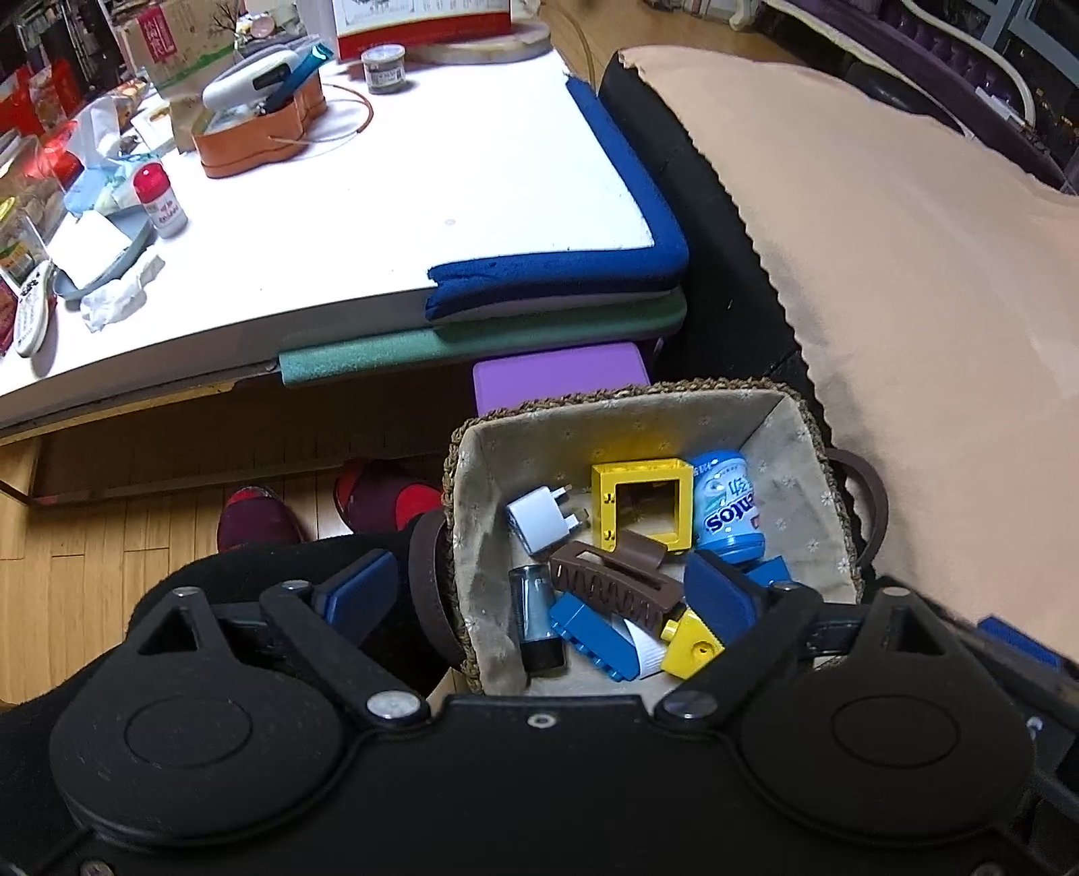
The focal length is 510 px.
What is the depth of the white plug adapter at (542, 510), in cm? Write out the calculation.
Physical span ≈ 3.5 cm
Endpoints: (531, 491), (560, 539)
Span in the image = √((560 − 531)² + (539 − 491)²) = 56 px
Depth = focal length × physical span / span in the image = 510 × 3.5 / 56 = 31.9 cm
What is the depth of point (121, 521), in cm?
54.7
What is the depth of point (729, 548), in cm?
29.1
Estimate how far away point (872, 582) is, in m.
0.24
